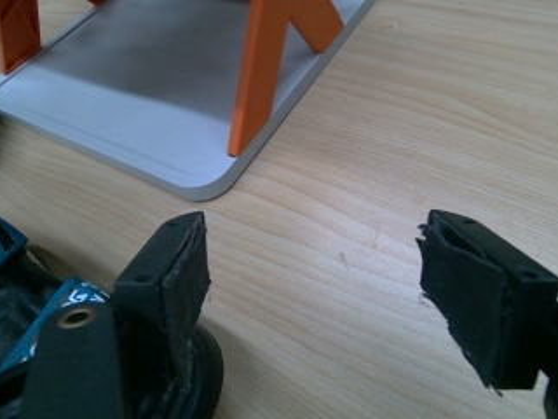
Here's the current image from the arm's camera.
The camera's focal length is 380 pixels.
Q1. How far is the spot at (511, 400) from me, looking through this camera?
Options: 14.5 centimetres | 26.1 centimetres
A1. 14.5 centimetres

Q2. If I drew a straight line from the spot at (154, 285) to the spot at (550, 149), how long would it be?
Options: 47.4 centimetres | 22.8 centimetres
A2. 22.8 centimetres

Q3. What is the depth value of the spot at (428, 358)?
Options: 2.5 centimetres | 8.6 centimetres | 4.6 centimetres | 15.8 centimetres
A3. 15.8 centimetres

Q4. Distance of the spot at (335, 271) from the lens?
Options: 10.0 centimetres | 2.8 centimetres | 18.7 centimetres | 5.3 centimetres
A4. 18.7 centimetres

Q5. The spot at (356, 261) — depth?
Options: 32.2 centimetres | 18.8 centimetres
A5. 18.8 centimetres

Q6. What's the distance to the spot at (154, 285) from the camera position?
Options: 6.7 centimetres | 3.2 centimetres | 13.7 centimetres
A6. 6.7 centimetres

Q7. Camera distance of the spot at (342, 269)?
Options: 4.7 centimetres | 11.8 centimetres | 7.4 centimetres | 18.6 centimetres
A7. 18.6 centimetres

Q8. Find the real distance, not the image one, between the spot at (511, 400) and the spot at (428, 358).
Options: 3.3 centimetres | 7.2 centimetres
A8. 3.3 centimetres

